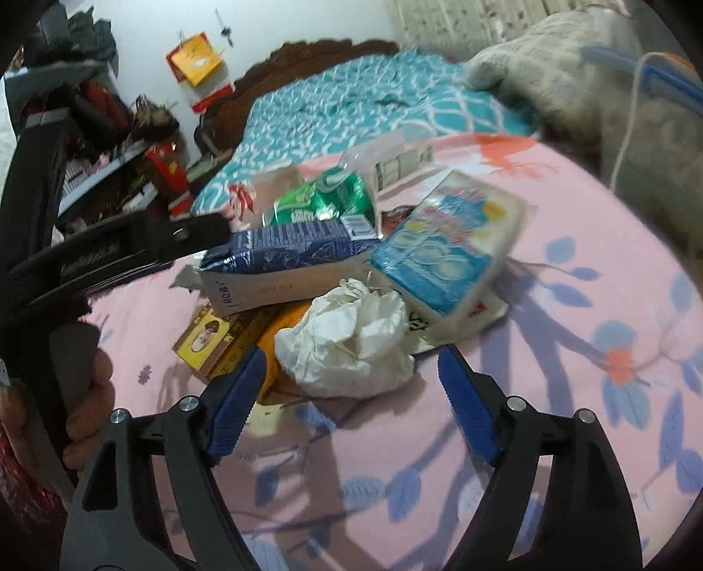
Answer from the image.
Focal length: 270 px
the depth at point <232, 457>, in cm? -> 13.6 cm
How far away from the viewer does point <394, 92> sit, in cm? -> 85.0 cm
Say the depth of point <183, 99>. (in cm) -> 146.9 cm
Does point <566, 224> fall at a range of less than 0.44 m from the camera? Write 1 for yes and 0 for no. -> 1
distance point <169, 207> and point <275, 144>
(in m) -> 1.338 m
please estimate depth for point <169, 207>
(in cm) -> 163.7 cm
